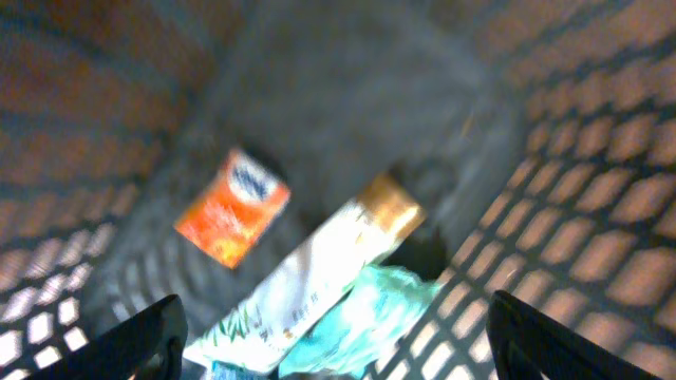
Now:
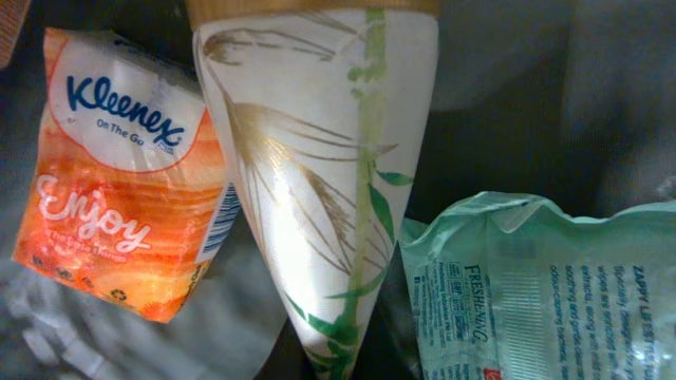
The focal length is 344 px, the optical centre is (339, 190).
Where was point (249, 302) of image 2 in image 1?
[242, 265]
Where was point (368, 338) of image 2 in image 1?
on the gripper
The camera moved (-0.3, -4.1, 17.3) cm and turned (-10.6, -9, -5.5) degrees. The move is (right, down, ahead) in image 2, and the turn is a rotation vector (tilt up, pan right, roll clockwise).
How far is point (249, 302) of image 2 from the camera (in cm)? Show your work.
In image 1: (242, 265)
Lens distortion: small
With the camera's turn undone = (242, 265) rotated by (10.6, 9, 5.5) degrees = (296, 192)
Disparity in y = 192 - 302 = -110 px
Pixels from centre = 192 - 190 = 2 px
Depth = (focal length * move down - pixels from centre * move ahead) / disparity = (344 * (-4.1) - 2 * 17.3) / (-110) = (-1410.4 - 34.6) / (-110) = -1445 / (-110) = 13.1 cm
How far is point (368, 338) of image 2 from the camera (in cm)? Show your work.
In image 1: it moves with the camera, so can't triangulate
Depth by eye ~ 6.7 cm
